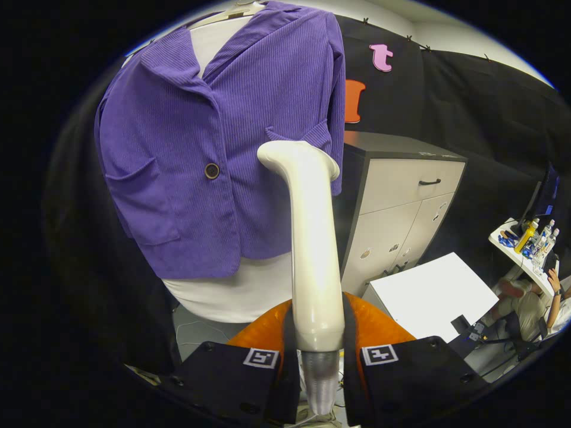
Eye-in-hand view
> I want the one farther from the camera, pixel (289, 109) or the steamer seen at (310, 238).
pixel (289, 109)
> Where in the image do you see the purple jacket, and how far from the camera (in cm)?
(215, 148), 25.3 cm
